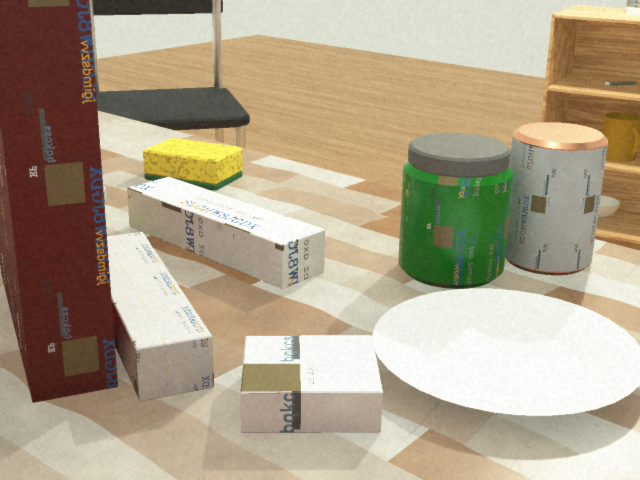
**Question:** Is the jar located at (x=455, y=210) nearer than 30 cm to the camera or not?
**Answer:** no

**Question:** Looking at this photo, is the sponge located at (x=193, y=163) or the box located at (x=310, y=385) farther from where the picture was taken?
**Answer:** the sponge

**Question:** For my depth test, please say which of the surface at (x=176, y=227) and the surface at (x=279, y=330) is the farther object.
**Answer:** the surface at (x=176, y=227)

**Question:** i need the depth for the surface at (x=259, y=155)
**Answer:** 104.6 cm

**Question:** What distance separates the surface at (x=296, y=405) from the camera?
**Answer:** 50.8 cm

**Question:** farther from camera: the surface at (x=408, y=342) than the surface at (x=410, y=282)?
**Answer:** no

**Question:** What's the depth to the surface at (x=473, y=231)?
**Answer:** 68.2 cm

